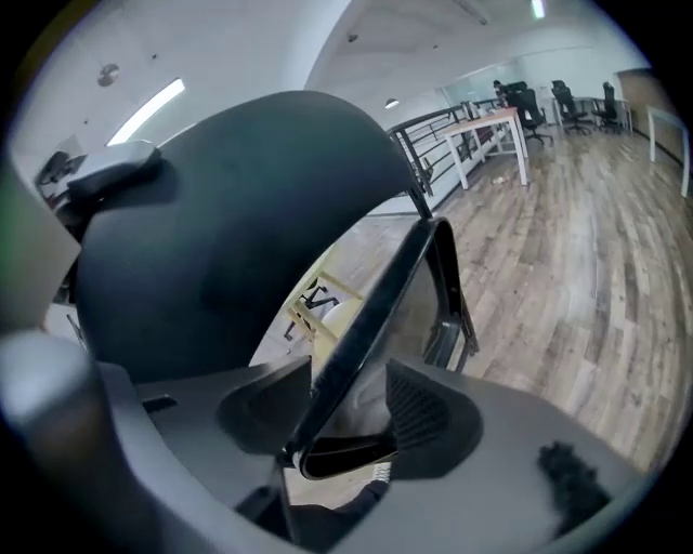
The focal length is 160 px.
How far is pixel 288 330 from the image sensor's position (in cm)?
156.1

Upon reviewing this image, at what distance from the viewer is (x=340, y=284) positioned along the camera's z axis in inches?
31.58

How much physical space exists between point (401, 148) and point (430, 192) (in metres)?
0.613

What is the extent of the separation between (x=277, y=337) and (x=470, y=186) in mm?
2899

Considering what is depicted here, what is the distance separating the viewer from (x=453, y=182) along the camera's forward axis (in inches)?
68.36

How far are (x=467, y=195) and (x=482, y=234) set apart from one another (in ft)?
2.757

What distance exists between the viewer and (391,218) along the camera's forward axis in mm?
2199

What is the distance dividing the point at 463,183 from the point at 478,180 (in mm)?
303

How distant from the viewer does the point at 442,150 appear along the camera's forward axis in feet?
5.712

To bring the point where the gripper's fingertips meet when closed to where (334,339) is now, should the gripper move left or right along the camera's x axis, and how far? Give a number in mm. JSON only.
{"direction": "left", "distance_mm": 56}

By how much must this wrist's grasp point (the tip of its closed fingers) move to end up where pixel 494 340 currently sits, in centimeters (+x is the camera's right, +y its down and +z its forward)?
(67.4, 24.2, 47.6)

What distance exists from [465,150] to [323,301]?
3125 mm

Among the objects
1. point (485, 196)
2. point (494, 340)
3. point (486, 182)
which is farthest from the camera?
point (486, 182)

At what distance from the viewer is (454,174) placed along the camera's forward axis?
72.96 inches

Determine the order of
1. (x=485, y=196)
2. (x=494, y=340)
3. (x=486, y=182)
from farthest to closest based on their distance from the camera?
(x=486, y=182), (x=485, y=196), (x=494, y=340)

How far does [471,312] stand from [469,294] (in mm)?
117

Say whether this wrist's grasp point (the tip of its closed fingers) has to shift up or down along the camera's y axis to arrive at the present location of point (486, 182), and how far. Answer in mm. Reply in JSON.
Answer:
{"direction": "up", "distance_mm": 1202}

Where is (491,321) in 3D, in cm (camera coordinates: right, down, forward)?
(69.5, 22.3, 64.4)

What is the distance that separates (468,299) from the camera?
803 millimetres

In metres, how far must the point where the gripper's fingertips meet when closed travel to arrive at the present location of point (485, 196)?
2.060

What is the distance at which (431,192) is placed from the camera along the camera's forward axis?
66.62 inches

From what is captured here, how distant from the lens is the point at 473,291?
810 millimetres

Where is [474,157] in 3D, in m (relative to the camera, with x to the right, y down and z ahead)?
(2.041, -1.969, 1.923)

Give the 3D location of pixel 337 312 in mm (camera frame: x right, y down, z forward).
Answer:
(-78, 209, 948)

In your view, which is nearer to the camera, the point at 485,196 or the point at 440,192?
the point at 485,196

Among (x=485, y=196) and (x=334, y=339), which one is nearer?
(x=334, y=339)
